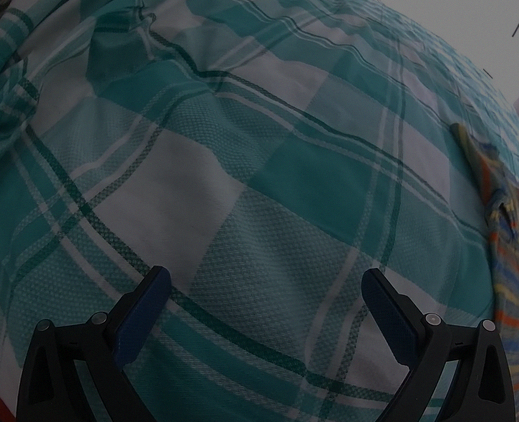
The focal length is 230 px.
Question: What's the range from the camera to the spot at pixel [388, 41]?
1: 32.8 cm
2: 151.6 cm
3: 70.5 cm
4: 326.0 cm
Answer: 1

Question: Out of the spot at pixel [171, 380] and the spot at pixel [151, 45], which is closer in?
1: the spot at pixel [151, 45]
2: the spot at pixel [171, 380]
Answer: 2

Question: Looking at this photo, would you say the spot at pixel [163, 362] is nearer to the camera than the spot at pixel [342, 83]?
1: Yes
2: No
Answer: 1

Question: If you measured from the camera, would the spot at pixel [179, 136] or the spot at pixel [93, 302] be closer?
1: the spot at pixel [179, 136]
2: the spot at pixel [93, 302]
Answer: 2

